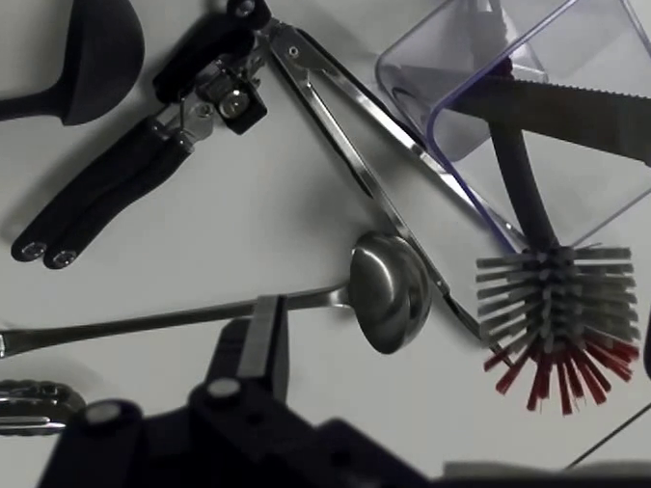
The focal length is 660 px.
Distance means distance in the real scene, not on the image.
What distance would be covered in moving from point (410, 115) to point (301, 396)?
25.0 cm

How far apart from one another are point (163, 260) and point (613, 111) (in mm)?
318

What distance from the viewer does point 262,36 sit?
1.362ft

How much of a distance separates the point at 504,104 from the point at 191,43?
19.6 centimetres

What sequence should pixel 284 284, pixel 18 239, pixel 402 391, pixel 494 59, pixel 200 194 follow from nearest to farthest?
1. pixel 494 59
2. pixel 18 239
3. pixel 200 194
4. pixel 284 284
5. pixel 402 391

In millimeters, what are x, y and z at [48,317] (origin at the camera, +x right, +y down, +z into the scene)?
(-206, 55, 497)

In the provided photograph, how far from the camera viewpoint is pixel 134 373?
0.525 meters

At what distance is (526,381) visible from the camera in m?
0.573

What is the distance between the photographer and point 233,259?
19.47 inches

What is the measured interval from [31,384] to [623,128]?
45.2 cm

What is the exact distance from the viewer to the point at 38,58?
42.3 centimetres

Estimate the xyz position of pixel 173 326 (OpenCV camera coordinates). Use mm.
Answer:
(-116, 63, 508)

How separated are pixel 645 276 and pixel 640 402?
132 mm

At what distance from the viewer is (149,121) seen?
0.410m

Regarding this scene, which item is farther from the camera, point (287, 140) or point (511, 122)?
point (287, 140)

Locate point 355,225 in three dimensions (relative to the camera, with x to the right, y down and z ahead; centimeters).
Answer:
(2.3, -1.4, 49.3)

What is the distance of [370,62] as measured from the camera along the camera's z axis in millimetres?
446

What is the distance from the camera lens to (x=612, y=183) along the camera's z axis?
0.339 metres

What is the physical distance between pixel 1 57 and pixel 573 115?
0.347 m

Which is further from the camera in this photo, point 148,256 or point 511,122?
point 148,256

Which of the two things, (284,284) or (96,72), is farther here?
(284,284)

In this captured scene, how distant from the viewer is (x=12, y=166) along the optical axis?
0.449 m

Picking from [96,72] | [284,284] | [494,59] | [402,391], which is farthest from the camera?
[402,391]
